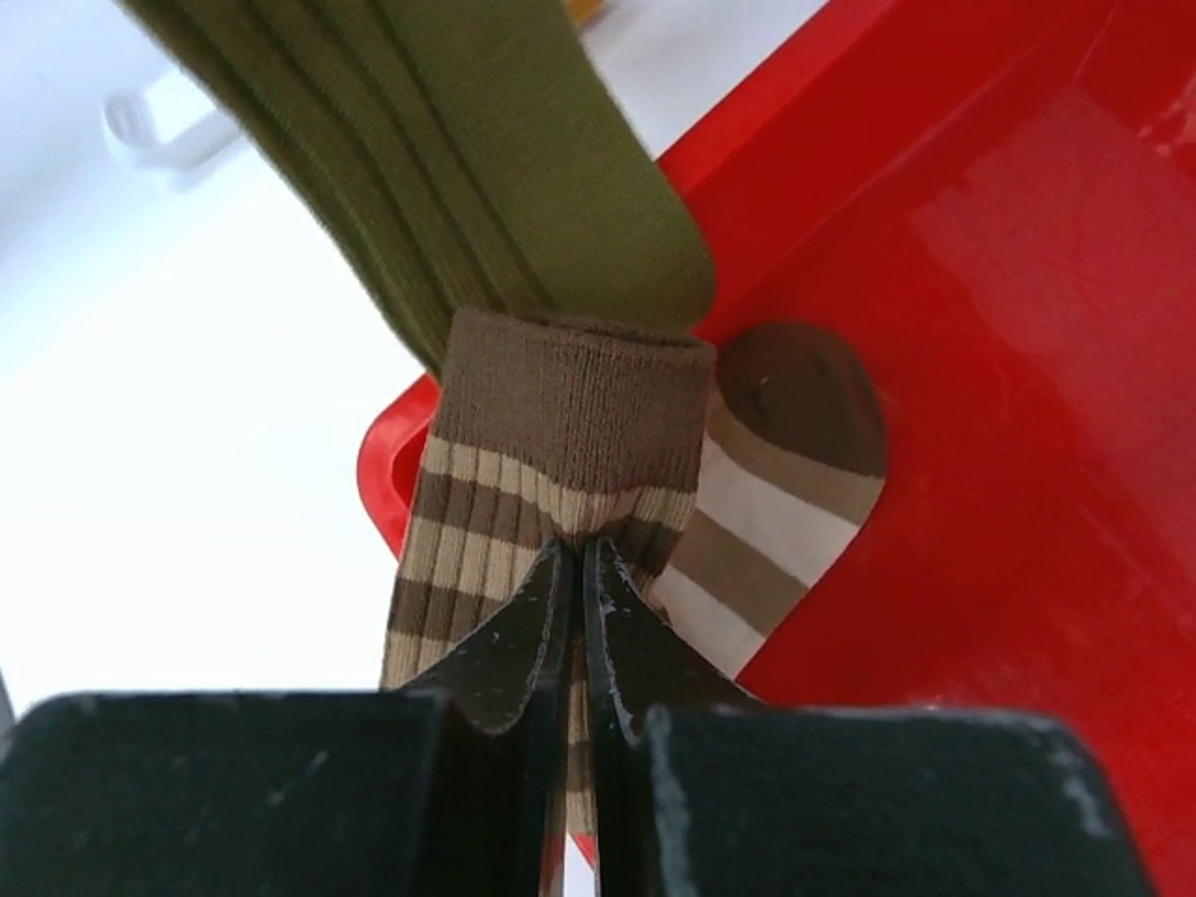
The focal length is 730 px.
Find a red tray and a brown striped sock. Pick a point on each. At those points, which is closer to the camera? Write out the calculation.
Red tray: at (1010, 281), depth ≈ 22.0 cm
Brown striped sock: at (563, 421), depth ≈ 13.8 cm
Comparison: 13.8 < 22.0
Answer: brown striped sock
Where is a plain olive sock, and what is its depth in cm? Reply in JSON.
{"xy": [449, 167], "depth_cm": 14.8}
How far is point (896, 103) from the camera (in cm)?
20.1
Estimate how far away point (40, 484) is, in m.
0.359
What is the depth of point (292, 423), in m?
0.314
